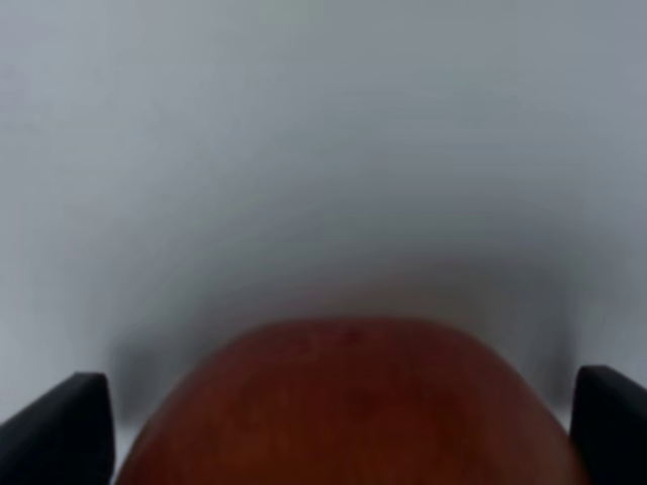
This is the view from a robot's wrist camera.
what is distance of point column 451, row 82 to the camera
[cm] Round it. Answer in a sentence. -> The depth is 13 cm.
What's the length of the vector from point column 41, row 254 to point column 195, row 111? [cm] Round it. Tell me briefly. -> Approximately 5 cm.
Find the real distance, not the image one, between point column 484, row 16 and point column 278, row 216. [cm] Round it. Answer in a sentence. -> The distance is about 6 cm.
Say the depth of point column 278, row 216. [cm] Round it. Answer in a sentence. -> Its depth is about 13 cm.
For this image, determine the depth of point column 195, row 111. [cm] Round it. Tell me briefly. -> Maybe 13 cm.
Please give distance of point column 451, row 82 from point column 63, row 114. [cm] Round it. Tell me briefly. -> About 8 cm apart.
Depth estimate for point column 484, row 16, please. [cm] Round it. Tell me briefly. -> Close to 12 cm.
